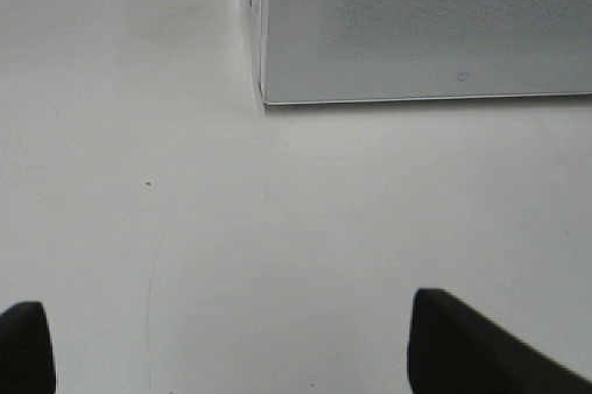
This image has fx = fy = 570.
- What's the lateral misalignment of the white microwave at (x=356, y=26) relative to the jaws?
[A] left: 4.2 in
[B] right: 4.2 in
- [B]
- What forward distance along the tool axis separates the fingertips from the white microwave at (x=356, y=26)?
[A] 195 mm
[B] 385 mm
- [B]
